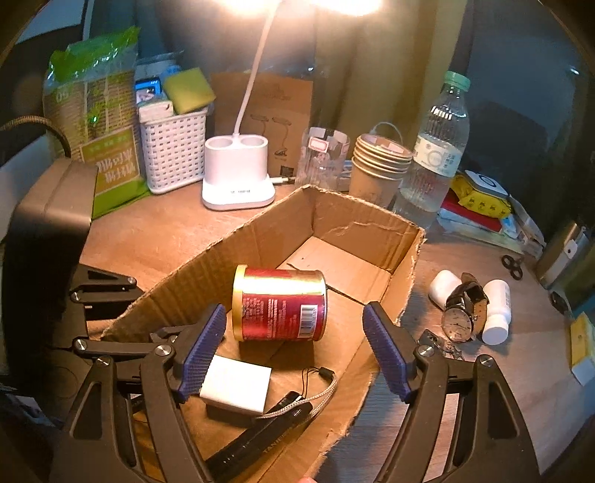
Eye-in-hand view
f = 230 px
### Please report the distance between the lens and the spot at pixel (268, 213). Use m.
0.191 m.

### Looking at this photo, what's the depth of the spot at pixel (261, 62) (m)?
0.305 m.

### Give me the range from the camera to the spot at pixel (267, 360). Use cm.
16.0 cm.

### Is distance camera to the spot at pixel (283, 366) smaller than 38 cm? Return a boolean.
True

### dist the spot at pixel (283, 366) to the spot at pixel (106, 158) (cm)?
31.9 cm.

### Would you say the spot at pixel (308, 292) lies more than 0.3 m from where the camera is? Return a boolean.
False

